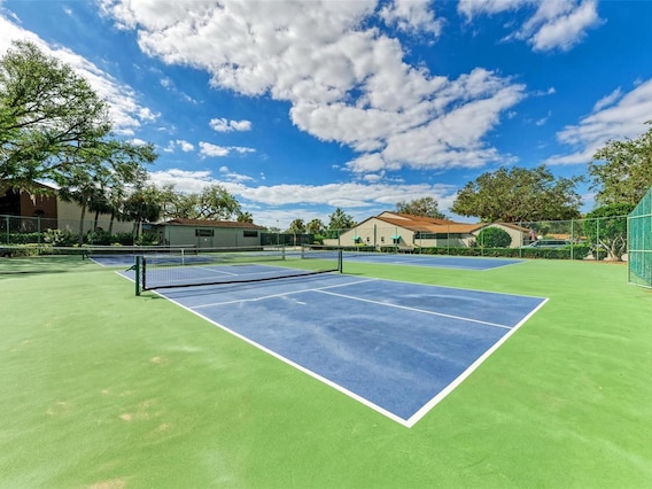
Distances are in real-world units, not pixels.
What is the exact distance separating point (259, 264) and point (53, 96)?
22.0 meters

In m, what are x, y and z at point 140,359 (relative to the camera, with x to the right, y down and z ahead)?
(-2.63, 1.64, 4.19)

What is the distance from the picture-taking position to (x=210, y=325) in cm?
579

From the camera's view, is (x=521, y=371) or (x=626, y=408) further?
(x=521, y=371)

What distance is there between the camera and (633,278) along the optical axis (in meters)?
11.9

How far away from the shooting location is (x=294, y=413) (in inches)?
113

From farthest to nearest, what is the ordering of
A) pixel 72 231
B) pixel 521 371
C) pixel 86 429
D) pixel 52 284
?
pixel 72 231
pixel 52 284
pixel 521 371
pixel 86 429

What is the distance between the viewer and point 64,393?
332 centimetres

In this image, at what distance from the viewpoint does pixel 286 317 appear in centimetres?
632

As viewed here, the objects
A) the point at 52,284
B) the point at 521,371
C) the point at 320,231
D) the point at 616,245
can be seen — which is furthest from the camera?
the point at 320,231

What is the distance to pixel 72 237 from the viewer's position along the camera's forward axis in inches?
1187

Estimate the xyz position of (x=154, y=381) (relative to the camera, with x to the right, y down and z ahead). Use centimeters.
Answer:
(-206, 166, 355)

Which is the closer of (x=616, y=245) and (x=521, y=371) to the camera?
(x=521, y=371)

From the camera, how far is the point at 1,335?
528 cm

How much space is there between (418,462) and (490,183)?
184 feet

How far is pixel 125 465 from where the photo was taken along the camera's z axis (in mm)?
2224

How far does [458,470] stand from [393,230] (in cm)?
4074

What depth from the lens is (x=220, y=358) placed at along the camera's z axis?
4217 mm

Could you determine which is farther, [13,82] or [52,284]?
[13,82]

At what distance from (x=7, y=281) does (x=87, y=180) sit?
2364cm

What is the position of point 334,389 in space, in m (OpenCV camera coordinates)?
(0.11, 1.66, 3.31)

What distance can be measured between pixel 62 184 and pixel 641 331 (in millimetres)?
37809

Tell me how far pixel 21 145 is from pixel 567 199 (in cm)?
6448
